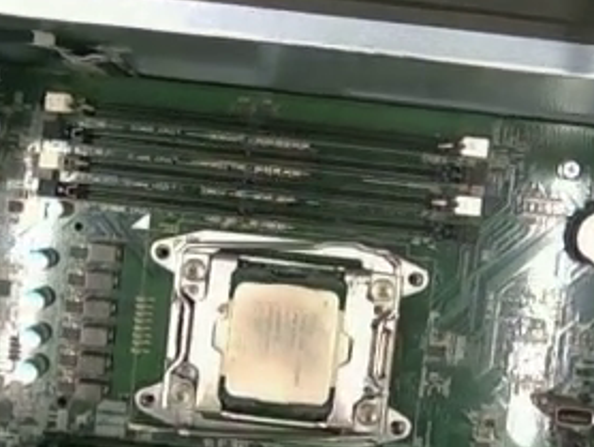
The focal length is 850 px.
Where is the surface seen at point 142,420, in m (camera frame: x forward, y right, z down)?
(0.321, -0.059, 0.075)

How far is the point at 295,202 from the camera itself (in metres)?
0.319

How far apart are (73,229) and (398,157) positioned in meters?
0.125

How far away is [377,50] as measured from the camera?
16.8cm

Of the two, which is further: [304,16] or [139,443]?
[139,443]

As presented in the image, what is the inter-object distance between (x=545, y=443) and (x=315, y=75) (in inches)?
6.58

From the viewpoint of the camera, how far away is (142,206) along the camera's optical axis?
31.7 centimetres

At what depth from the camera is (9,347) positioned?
0.317m

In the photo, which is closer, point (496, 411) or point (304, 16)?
point (304, 16)

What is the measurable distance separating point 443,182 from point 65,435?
0.563 feet

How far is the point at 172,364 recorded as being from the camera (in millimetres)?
315

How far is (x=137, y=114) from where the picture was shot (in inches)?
12.41

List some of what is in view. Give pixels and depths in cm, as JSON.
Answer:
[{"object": "cpu", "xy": [287, 345], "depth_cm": 31.4}]

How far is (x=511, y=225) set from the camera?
32.5cm

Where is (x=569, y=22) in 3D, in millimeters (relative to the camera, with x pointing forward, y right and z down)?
(169, 54, -40)

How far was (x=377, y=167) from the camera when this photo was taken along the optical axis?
0.319 meters
